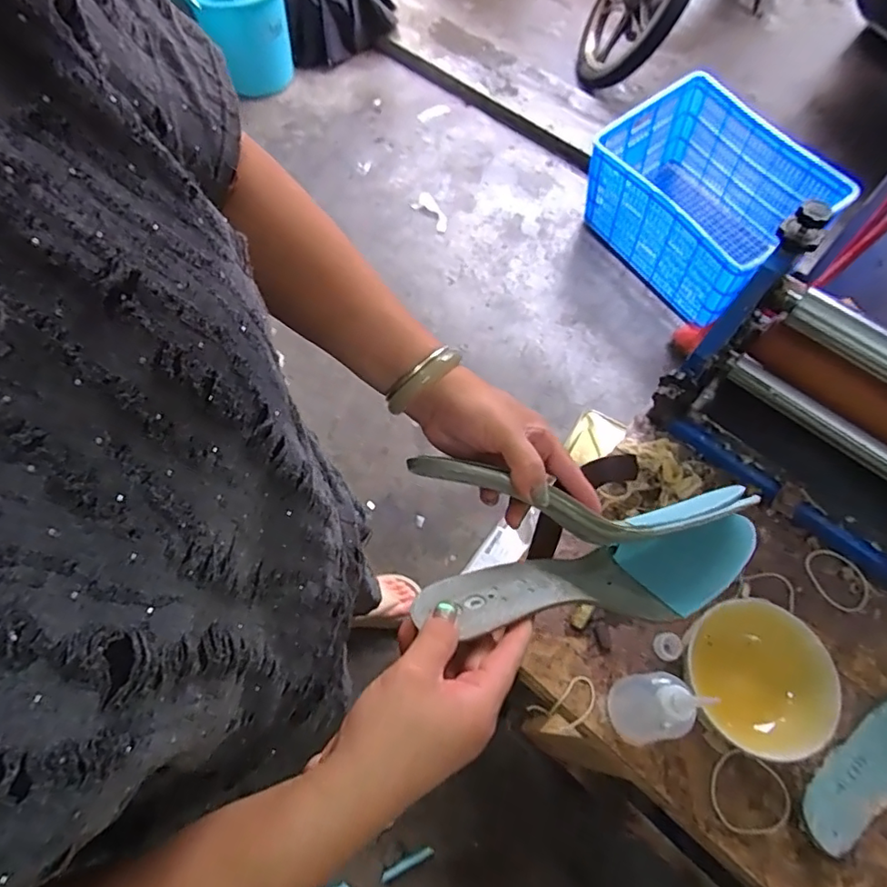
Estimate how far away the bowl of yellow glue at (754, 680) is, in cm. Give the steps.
Opposite edges: (765, 600), (765, 761)
True span ≈ 16.7 cm
Span in pixels = 761 − 600 = 161 px
Focal length ≈ 560 px
Depth = focal length × true span / span in pixels = 560 × 16.7 / 161 = 58.1 cm
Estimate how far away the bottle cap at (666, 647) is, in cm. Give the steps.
Opposite edges: (652, 646), (684, 646)
True span ≈ 3.6 cm
Span in pixels = 684 − 652 = 32 px
Depth = focal length × true span / span in pixels = 560 × 3.6 / 32 = 63.0 cm
